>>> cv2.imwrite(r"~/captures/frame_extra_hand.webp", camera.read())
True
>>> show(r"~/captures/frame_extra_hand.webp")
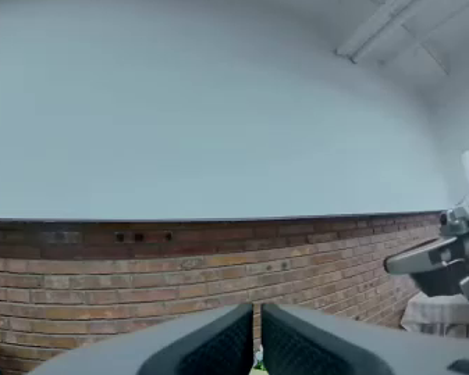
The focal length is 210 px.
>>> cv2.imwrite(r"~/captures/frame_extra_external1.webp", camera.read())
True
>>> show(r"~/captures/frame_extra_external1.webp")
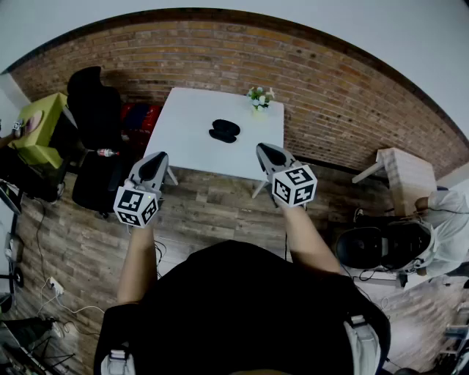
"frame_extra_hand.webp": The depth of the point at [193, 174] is 81.1 cm.
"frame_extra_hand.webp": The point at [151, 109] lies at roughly 82.5 cm from the camera.
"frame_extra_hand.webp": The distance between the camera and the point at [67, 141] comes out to 67.8 cm.
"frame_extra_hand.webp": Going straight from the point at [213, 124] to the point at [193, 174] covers 25.5 cm.
